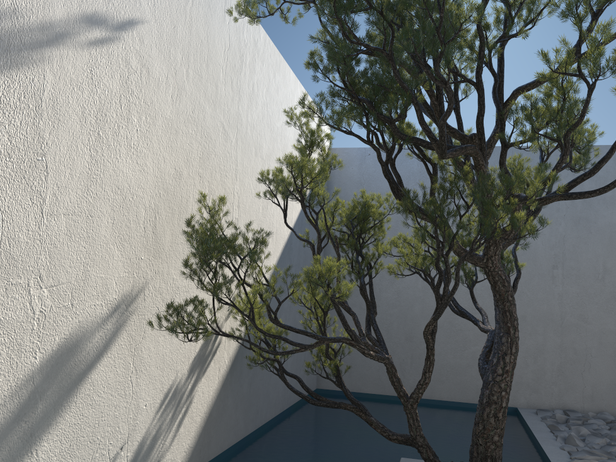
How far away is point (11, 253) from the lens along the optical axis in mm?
1852

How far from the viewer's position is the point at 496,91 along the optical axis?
107 inches

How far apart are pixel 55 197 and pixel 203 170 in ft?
4.14

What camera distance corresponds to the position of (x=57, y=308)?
2061 mm

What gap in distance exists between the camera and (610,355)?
5515mm

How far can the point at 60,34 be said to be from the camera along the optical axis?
82.3 inches

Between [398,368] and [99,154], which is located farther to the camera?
[398,368]

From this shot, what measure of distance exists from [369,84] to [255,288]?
1.04m

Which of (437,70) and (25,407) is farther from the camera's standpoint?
(437,70)

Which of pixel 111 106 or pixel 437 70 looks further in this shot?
pixel 111 106

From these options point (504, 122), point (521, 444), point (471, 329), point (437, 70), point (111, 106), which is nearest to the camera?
point (437, 70)

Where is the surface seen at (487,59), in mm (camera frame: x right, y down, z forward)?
(811, -771, 2572)

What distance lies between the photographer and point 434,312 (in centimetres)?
284

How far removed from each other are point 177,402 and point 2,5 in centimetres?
202

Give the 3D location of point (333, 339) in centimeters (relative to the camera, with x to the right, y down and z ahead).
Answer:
(13, 57, 289)

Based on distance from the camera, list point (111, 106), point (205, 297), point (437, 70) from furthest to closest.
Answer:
1. point (205, 297)
2. point (111, 106)
3. point (437, 70)

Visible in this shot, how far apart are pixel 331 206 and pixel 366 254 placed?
0.53 meters

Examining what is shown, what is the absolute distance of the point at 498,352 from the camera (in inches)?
119

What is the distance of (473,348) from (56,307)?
187 inches

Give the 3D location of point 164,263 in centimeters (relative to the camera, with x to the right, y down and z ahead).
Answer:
(-73, 17, 284)

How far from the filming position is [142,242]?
104 inches

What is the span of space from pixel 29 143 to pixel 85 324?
2.40ft

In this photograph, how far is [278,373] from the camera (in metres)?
3.41
